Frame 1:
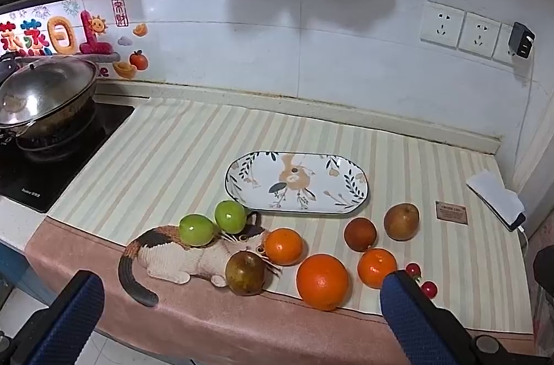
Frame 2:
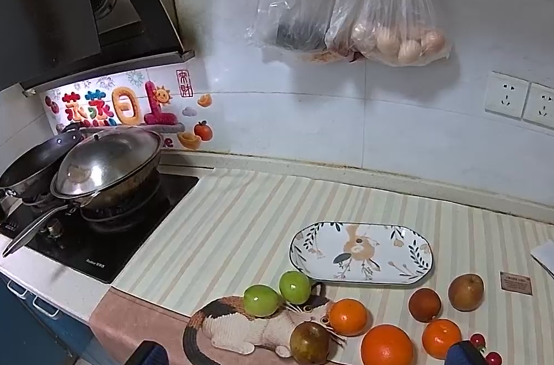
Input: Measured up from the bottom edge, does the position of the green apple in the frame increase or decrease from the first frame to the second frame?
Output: decrease
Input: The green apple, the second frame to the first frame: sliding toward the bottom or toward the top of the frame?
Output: toward the top
